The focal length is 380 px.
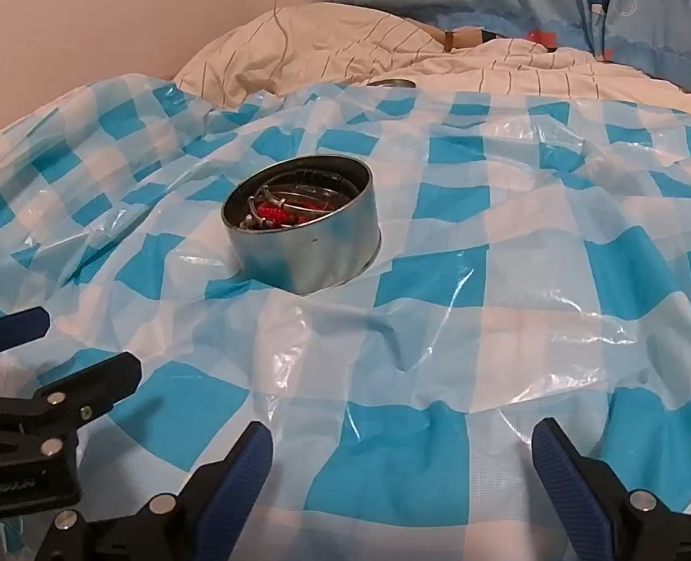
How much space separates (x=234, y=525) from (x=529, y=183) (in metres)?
0.316

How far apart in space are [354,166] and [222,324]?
0.436ft

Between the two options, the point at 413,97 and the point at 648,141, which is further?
the point at 413,97

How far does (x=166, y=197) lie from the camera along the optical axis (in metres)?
0.327

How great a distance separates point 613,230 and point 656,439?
129 millimetres

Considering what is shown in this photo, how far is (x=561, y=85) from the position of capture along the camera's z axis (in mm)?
536

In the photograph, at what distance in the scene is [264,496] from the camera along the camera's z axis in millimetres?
125

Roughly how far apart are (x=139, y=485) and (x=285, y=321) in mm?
108

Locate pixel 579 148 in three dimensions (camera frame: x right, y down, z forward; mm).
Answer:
(230, -143, 315)

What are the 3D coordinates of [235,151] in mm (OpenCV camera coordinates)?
(-119, -138, 375)

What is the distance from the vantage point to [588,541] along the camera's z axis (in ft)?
0.180

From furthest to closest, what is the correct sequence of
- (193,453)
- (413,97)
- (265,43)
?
(265,43) > (413,97) > (193,453)

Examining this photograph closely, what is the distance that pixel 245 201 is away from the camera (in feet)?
0.819

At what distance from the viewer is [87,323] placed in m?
0.251

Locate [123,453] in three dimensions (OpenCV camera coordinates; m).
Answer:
(-0.106, 0.074, 0.139)

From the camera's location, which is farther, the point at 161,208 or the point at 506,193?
the point at 161,208

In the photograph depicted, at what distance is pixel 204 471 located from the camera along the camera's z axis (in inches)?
3.29

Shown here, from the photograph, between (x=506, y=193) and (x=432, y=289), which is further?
(x=506, y=193)

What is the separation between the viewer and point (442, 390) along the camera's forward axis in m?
0.148

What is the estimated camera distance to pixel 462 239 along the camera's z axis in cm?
22.0

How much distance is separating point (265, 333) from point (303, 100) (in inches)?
16.27

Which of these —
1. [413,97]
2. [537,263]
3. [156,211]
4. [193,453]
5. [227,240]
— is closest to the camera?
[193,453]

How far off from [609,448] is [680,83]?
97.6 cm
